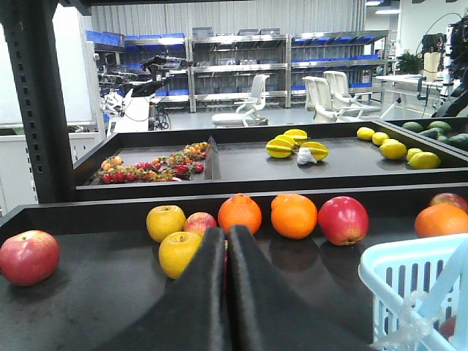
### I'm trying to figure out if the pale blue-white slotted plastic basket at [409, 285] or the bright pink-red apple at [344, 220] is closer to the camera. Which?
The pale blue-white slotted plastic basket.

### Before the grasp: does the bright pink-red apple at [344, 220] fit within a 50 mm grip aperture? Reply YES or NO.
NO.

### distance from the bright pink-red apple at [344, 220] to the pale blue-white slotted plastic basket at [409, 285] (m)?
0.262 m.

